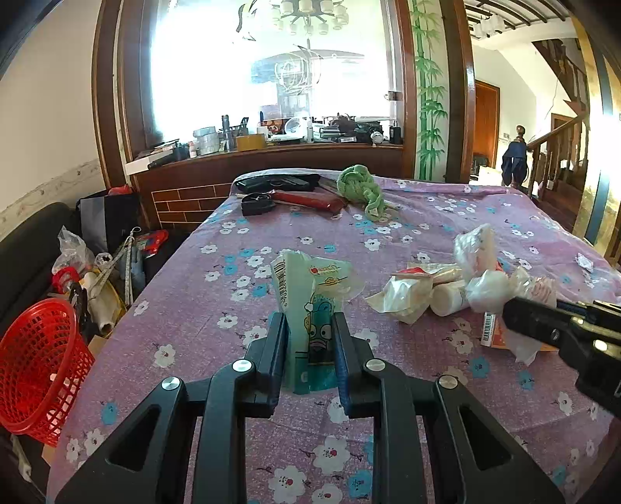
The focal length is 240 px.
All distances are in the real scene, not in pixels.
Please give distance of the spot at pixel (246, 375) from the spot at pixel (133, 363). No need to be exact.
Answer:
about 7 inches
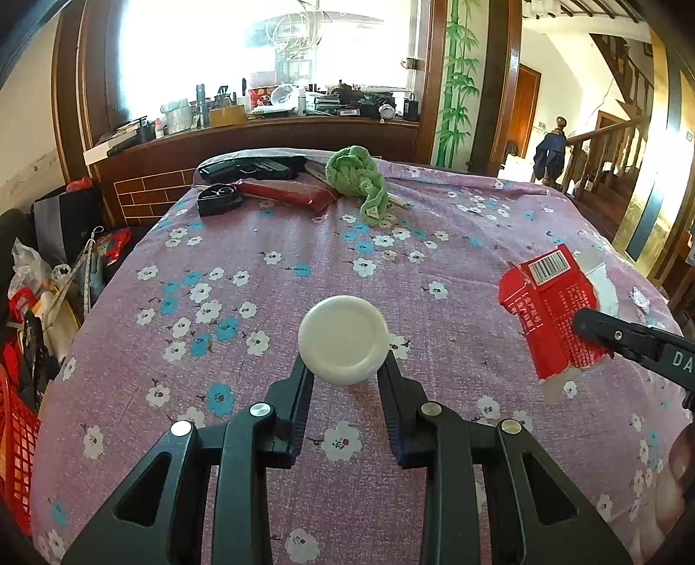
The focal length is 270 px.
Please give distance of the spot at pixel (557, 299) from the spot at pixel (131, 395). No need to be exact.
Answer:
about 12 inches
